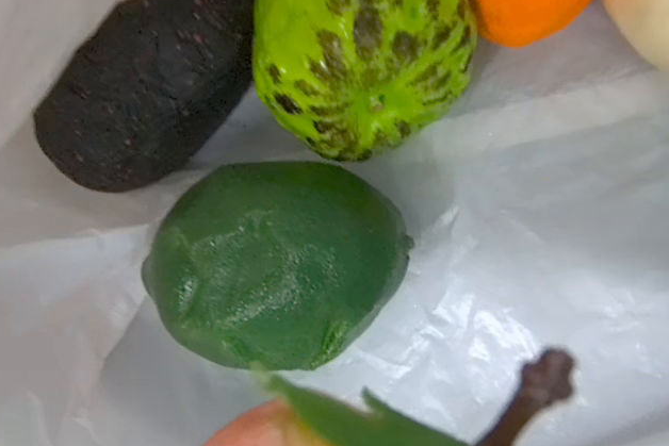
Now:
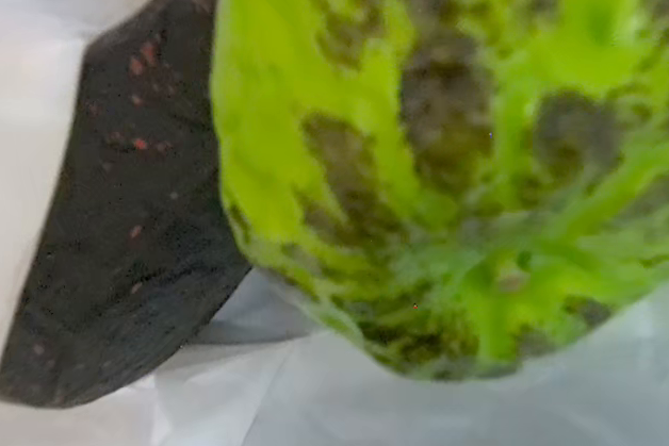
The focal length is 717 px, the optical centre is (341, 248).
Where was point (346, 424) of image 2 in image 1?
hidden
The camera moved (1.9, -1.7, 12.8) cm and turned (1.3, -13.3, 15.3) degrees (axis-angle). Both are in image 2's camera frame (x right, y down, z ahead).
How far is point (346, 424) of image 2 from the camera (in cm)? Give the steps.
Match in image 1: hidden, so can't triangulate
Depth ~ 15.0 cm
